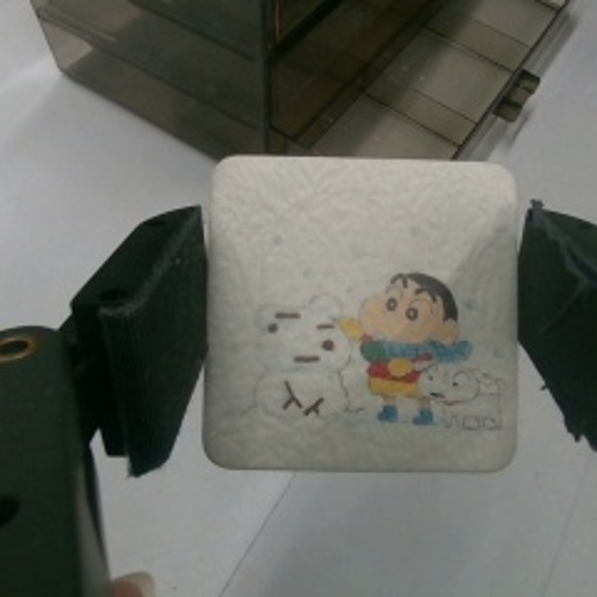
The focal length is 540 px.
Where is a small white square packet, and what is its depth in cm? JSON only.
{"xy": [359, 366], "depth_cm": 9.0}
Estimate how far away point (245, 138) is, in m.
0.233
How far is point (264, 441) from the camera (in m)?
0.089
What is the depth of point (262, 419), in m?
0.089
